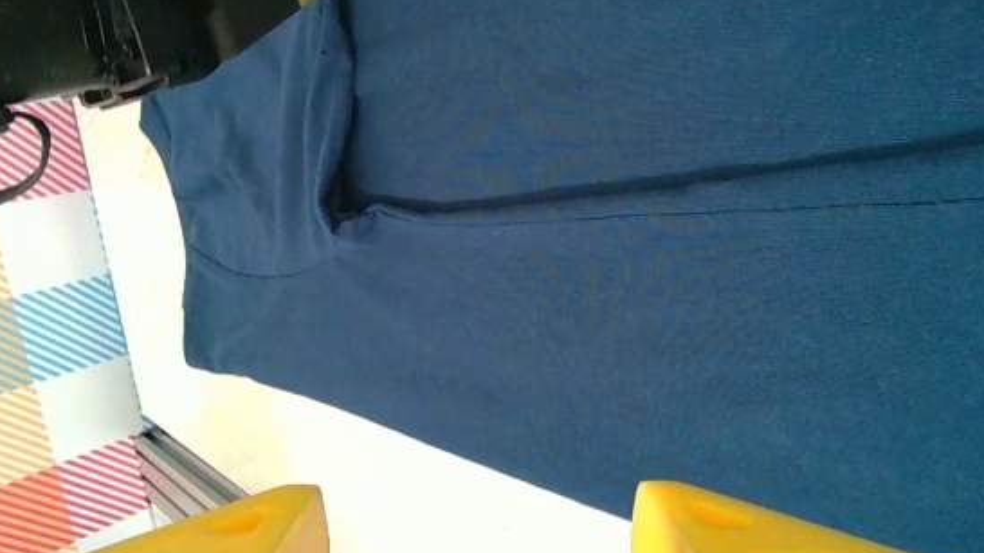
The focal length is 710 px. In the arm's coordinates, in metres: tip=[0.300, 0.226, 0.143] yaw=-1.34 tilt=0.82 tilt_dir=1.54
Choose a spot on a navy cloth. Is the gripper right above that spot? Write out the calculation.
Navy cloth: at (637, 168)
Spot straight below the gripper: (842, 290)
Error right in the image: about -0.063 m
Error up in the image: about 0.025 m
Image right, in the arm's axes = (cos(yaw), sin(yaw)) = (cos(-1.34), sin(-1.34)) = (0.229, -0.973)
Image up, in the arm's axes = (-sin(yaw), cos(yaw)) = (0.973, 0.229)
Move = error right * image right + error up * image up = -0.063 * (0.229, -0.973) + 0.025 * (0.973, 0.229) = (0.010, 0.067) m
Goal = tip + move = (0.300, 0.226) + (0.010, 0.067) = (0.310, 0.293) m
Length of the move = sqrt(0.010^2 + 0.067^2) = 0.068 m
Lined up (within 0.02 m)? 0.068 >= 0.02, so no
